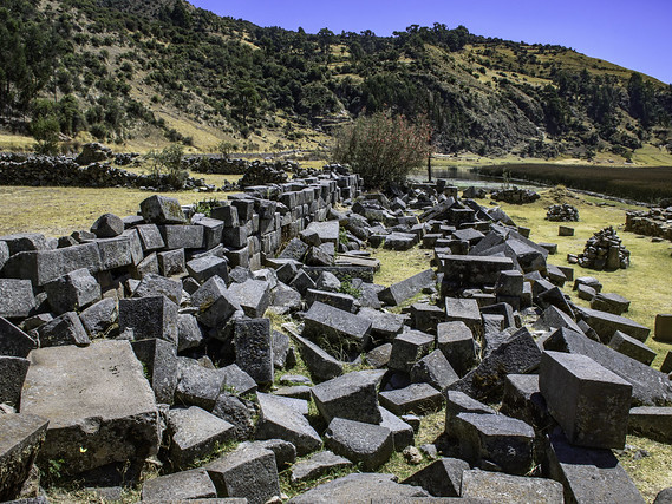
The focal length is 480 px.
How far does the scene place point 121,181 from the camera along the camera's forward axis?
18997mm

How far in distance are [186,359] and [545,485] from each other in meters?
3.41

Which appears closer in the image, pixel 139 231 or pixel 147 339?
pixel 147 339

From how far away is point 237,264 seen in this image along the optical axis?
824 centimetres

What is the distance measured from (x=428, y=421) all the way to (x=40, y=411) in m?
3.58

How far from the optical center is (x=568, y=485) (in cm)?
352

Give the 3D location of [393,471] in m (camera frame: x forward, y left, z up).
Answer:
(4.24, -0.51, -1.95)

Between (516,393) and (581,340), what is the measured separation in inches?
51.4

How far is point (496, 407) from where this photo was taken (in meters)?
5.08

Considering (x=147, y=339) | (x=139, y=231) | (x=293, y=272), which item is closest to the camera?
(x=147, y=339)

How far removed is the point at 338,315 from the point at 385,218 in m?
9.98

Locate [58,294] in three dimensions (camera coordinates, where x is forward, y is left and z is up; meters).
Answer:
(4.85, 2.80, -0.43)

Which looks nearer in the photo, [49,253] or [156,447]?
[156,447]

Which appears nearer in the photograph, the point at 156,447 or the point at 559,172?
the point at 156,447

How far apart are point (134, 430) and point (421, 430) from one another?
9.25ft

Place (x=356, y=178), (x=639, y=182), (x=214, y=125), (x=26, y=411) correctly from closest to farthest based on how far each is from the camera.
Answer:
(x=26, y=411) → (x=356, y=178) → (x=639, y=182) → (x=214, y=125)

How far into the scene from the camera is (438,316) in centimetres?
728

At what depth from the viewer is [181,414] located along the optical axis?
13.5 feet

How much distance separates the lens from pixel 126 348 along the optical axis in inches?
172

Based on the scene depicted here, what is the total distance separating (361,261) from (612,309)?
518cm

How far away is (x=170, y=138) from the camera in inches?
1722

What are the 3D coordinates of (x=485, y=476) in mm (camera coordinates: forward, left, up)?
(3454, -1088, -1628)

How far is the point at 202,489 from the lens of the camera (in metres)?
3.31
